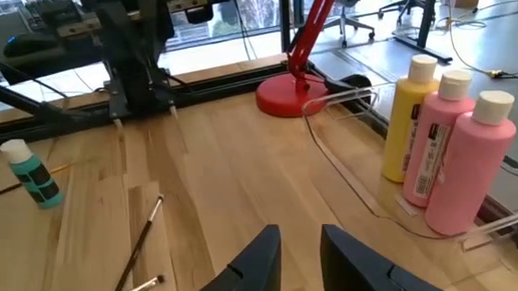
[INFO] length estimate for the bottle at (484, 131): 0.163 m
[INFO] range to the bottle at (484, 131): 0.288 m
